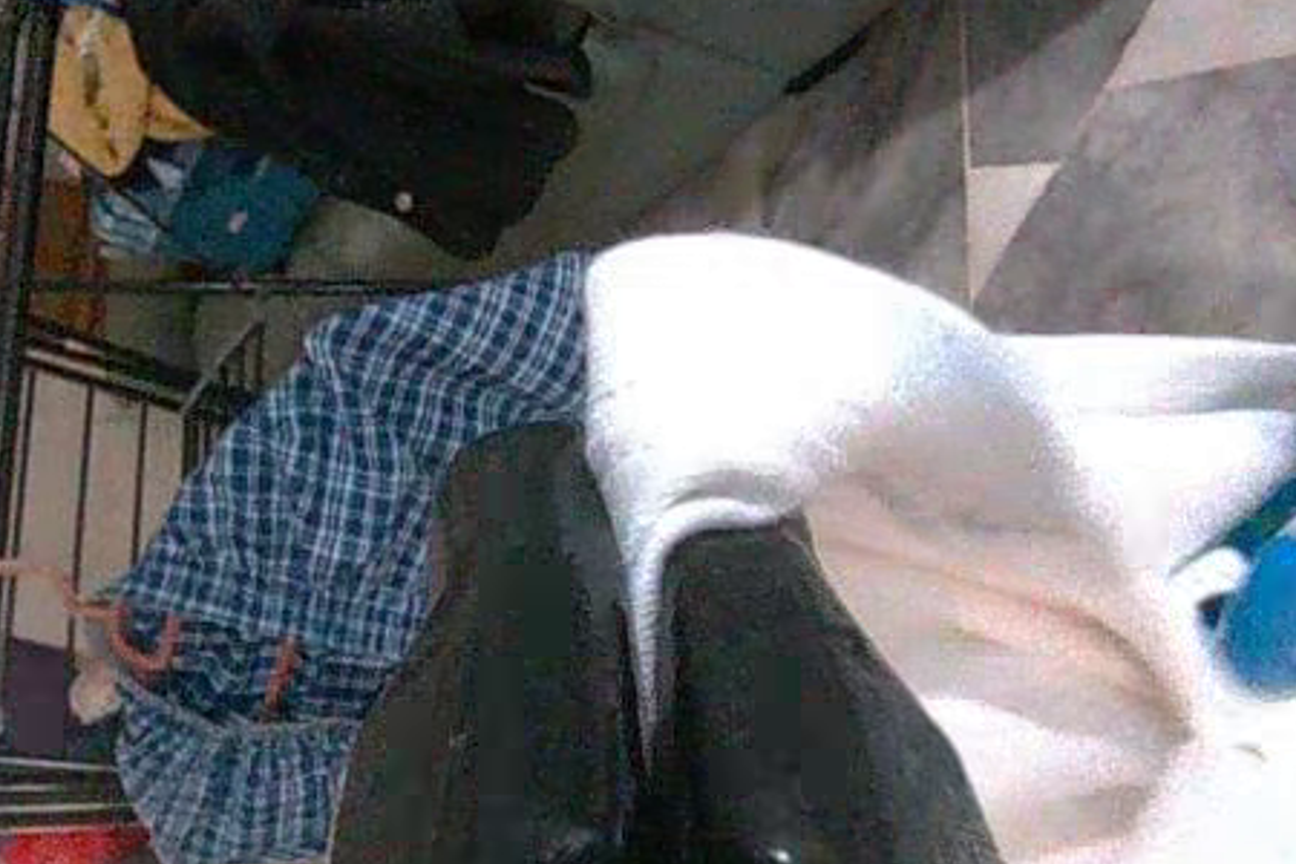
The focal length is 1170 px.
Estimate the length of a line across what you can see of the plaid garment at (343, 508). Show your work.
True size ≈ 38.9 cm
Edge pixels: (153, 836), (473, 286)
Size in pixels = √((473 - 153)² + (836 - 286)²) = 636 px
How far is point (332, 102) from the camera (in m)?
0.793
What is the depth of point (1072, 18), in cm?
100.0
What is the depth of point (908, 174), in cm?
114.1
